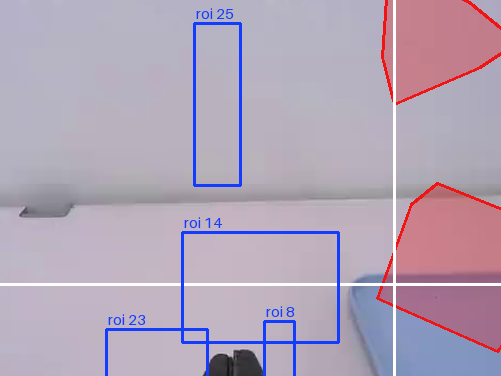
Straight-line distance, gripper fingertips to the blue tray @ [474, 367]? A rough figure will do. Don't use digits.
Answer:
thirty-one centimetres
